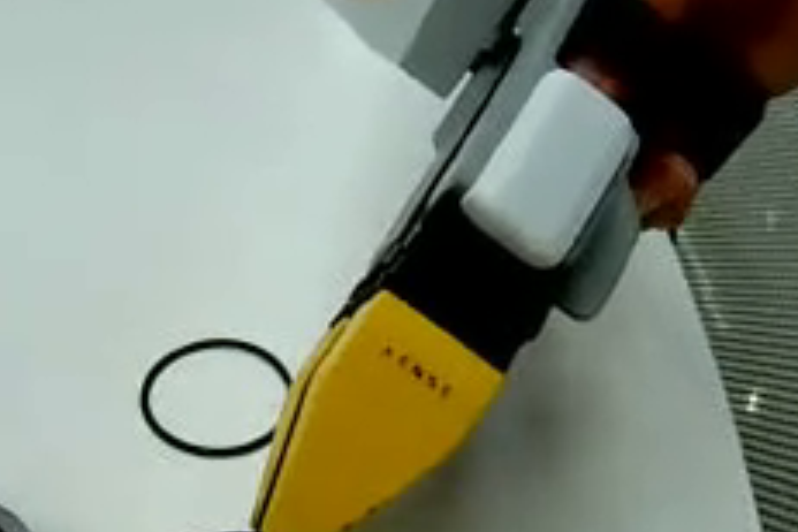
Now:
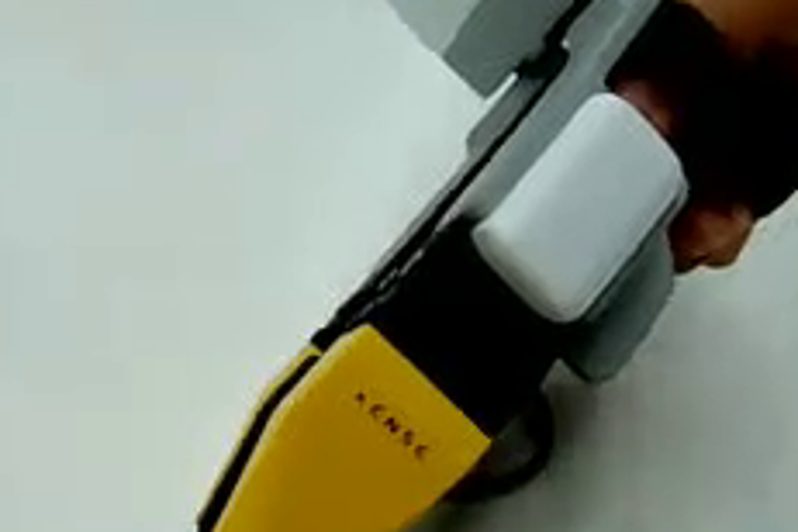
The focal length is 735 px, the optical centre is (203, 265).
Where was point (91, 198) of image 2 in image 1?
out of view
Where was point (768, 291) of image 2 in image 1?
hidden
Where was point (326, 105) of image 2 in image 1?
[140, 124]
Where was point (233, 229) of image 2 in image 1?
[37, 240]
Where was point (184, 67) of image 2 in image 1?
[19, 100]
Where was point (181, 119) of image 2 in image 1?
[8, 147]
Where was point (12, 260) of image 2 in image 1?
out of view
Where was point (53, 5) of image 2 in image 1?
out of view
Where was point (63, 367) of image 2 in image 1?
out of view
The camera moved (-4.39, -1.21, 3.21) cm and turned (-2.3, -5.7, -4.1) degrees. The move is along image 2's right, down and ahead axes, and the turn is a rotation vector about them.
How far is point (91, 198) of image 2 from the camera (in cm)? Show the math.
In image 1: out of view, so can't triangulate
Estimated depth ≈ 26.0 cm
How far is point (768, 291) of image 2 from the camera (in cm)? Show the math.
In image 1: hidden, so can't triangulate
Estimated depth ≈ 20.8 cm
